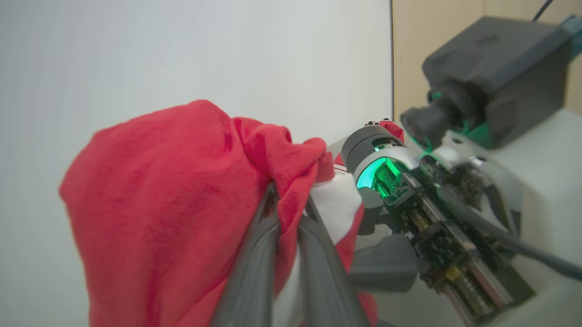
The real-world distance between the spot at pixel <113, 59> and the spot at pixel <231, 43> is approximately 300 mm.
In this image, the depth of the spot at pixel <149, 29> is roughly 494 mm.
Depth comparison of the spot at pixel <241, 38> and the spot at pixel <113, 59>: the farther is the spot at pixel <241, 38>.
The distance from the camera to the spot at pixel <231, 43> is 637 mm.
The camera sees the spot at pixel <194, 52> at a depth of 573 mm.
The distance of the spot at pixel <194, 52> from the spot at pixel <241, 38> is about 155 mm.
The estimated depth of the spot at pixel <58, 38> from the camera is 380 mm.
